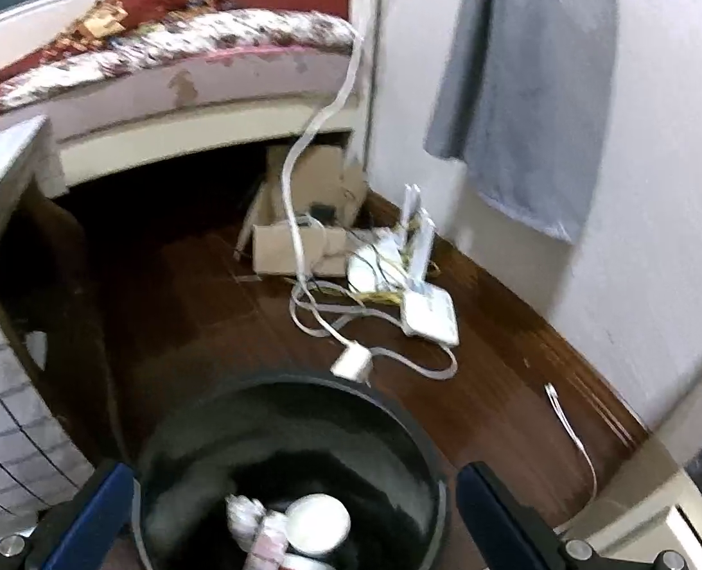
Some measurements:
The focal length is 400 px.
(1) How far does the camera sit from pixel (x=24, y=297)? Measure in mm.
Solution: about 577 mm
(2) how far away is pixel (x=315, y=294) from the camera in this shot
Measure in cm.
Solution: about 81.2 cm
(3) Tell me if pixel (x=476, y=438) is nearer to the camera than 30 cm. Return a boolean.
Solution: false
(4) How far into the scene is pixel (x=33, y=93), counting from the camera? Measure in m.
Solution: about 0.479 m
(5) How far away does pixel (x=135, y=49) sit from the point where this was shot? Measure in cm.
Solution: about 58.7 cm
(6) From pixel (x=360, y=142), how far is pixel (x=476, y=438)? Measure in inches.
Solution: about 30.7 in
